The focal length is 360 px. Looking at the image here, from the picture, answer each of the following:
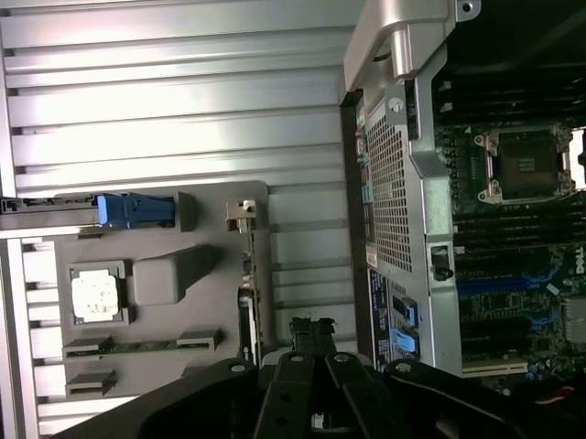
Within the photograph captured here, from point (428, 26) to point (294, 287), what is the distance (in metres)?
0.26

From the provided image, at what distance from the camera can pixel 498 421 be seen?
0.254 feet

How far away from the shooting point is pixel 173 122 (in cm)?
36.8

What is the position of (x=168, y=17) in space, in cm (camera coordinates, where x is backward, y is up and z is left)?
(-36.5, 21.1, 12.7)

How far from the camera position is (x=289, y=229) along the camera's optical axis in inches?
14.59

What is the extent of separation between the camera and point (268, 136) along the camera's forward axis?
1.207 feet

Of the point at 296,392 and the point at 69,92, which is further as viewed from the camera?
the point at 69,92

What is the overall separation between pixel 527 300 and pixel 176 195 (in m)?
0.36

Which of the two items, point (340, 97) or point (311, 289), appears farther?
point (311, 289)

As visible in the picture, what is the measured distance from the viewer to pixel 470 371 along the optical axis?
35.0 cm

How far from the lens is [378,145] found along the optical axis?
0.29 m

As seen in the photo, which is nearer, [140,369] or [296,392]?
[296,392]

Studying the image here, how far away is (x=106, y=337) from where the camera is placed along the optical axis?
0.36m

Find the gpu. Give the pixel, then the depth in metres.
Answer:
(244,292), 0.302 metres

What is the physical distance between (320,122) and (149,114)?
17.5 cm

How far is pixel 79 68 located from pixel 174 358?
314 millimetres

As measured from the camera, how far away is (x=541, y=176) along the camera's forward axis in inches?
13.90

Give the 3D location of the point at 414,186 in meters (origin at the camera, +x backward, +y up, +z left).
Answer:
(-0.213, 0.023, -0.072)
